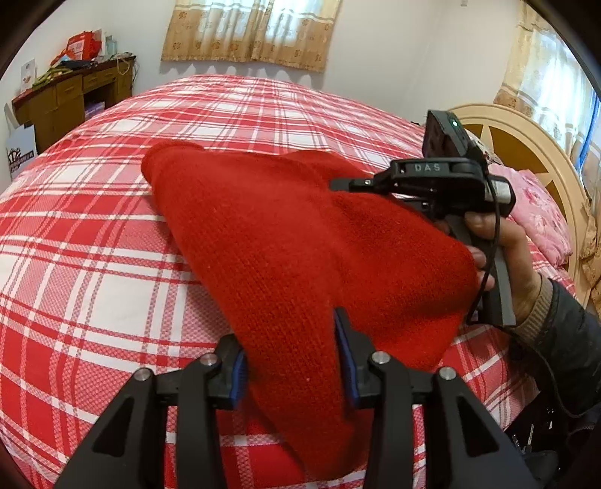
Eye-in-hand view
For the point at column 424, row 362 and the point at column 188, row 275, whose distance to the camera is larger? Answer in a sentence.
That would be the point at column 188, row 275.

Compute the depth of the point at column 117, row 179 in camera coordinates. Use millimetres. Tell me briefly.
194 mm from the camera.

am i right that the point at column 251, row 376 is further from camera than the point at column 188, row 315
True or false?
False

Guess how far the point at column 110, row 273 is from the lens. Use millimetres. Tell me briefly.
Roughly 129 mm from the viewpoint.

Along the viewing direction, how far away is the point at column 442, row 245? Use millimetres. Tell me briefly.
Approximately 145 mm.

